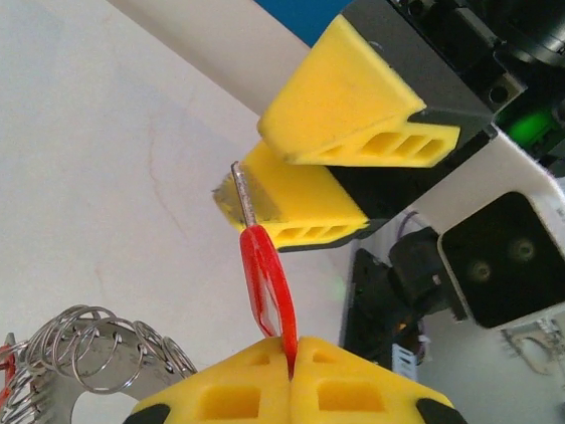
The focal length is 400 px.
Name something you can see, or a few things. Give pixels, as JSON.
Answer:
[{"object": "red oblong plastic key tag", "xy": [266, 283]}]

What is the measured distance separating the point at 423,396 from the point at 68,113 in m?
0.47

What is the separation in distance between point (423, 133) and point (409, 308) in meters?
0.41

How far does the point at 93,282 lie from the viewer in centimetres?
33.9

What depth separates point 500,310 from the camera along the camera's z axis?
14.3 centimetres

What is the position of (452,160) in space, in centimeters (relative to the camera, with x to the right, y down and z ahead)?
(6.4, -1.9, 14.6)

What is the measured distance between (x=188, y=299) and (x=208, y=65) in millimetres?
475

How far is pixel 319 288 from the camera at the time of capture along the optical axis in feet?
1.63

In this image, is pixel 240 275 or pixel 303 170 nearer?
pixel 303 170

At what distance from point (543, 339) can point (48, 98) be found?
92.1 centimetres

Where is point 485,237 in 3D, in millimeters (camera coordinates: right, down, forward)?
(77, 10, 148)

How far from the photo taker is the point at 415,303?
1.500 ft

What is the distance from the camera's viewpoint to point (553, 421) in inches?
24.92

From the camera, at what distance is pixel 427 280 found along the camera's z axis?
42.7cm

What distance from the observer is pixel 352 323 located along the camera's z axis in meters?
0.48

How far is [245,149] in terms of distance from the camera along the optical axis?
1.934 ft

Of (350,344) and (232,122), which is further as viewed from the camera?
(232,122)

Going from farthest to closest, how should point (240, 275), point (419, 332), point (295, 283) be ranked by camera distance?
point (419, 332) → point (295, 283) → point (240, 275)
